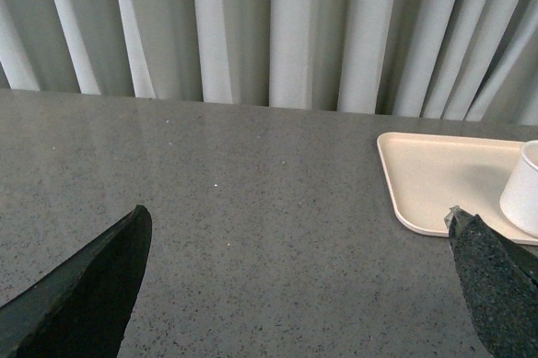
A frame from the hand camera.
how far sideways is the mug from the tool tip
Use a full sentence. The left/right gap between the gripper fingers and the mug measures 28.2 cm right.
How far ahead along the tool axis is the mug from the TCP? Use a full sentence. Only counting the approach direction, the mug is forward of the fingertip plane by 23.5 cm.
